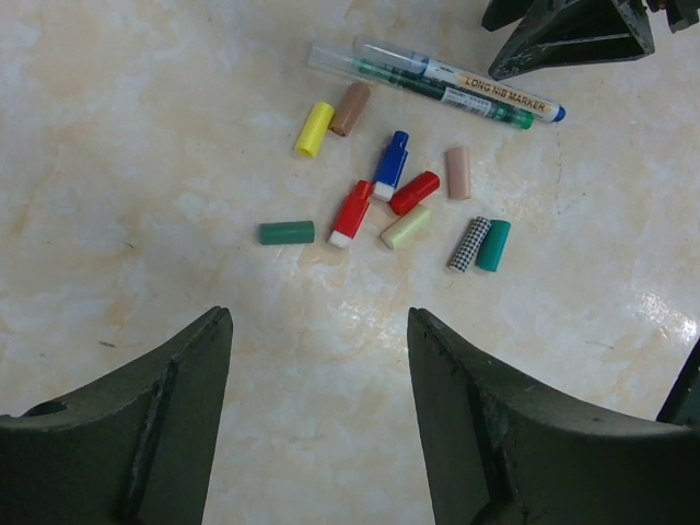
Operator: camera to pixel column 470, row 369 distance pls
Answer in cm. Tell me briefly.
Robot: It's roughly 9.8 centimetres from the lens.
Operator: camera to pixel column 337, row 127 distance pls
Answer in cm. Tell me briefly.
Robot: It's roughly 27.1 centimetres from the lens.
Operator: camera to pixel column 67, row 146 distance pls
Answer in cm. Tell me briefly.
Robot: It's roughly 24.9 centimetres from the lens.
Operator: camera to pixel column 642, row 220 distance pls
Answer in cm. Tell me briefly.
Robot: It's roughly 31.7 centimetres from the lens.
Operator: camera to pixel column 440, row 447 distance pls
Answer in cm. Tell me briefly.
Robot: It's roughly 11.1 centimetres from the lens.
